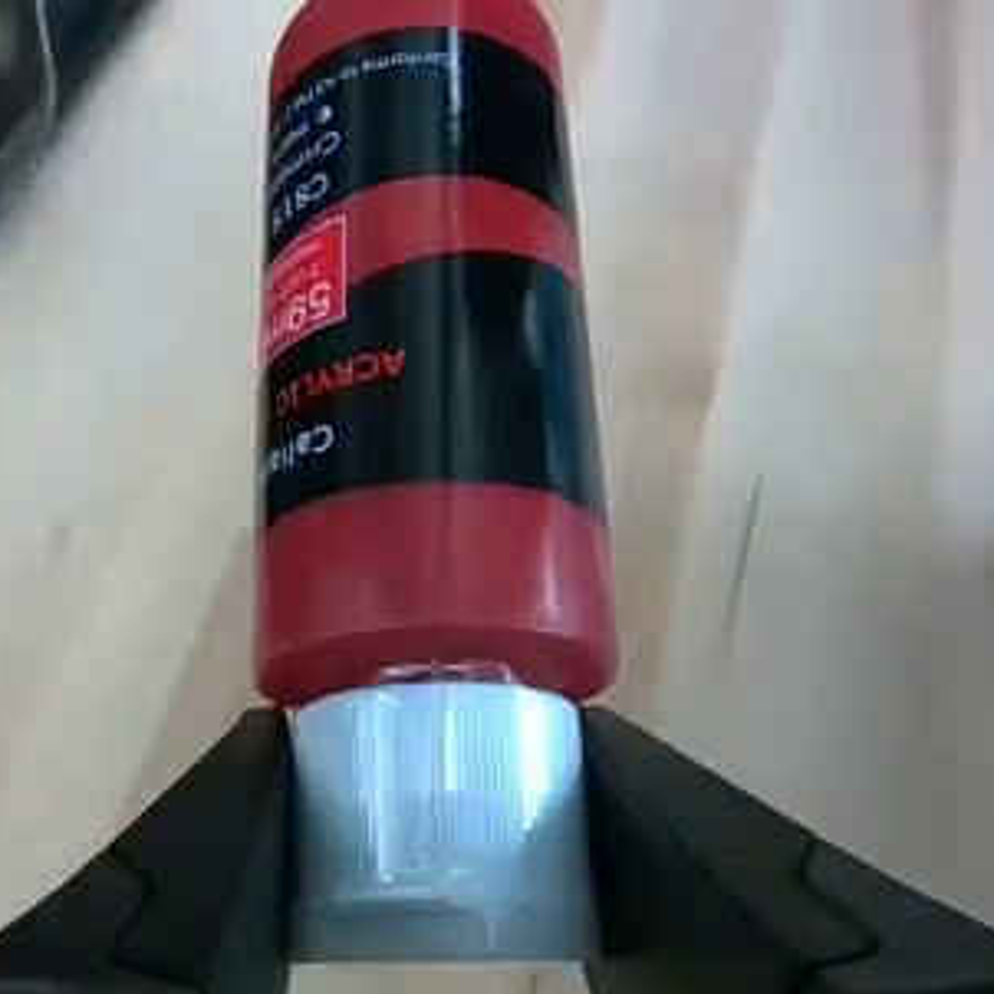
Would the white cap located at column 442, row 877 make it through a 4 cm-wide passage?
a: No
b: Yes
b: Yes
